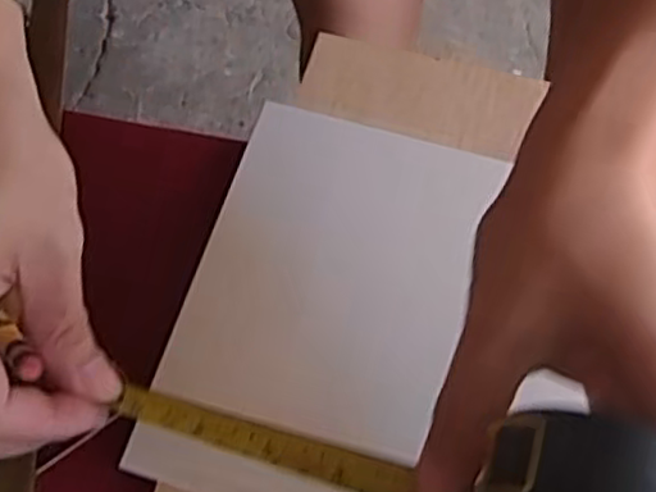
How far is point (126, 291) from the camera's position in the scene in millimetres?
343

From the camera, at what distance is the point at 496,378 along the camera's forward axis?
252mm

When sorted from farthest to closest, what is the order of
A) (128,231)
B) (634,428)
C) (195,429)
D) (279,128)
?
1. (279,128)
2. (128,231)
3. (195,429)
4. (634,428)

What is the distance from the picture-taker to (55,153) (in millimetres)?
285

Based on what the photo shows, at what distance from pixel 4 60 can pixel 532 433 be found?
0.676 ft

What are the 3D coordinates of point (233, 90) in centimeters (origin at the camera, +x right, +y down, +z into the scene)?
(-14.8, -24.6, 129.1)

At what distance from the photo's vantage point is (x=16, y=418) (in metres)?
0.265

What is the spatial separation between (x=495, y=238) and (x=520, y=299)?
27 mm

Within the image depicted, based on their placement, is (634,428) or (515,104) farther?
(515,104)

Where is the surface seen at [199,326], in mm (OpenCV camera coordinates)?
(-54, 33, 354)

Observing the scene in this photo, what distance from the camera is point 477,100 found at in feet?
1.294

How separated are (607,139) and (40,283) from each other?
18.8cm

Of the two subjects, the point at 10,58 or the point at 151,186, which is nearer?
the point at 10,58

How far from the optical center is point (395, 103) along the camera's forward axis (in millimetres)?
395

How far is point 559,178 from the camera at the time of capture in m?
0.251

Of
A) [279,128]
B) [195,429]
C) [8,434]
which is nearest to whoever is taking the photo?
[8,434]

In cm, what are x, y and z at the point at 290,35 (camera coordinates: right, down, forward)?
(-6.2, -34.5, 133.3)

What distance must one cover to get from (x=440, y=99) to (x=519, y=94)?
0.038 meters

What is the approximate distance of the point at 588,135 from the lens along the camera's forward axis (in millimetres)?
253

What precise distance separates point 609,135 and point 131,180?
0.199 meters

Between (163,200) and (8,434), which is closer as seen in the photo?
(8,434)

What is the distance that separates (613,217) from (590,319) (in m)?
0.031

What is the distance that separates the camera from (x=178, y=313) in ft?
1.156
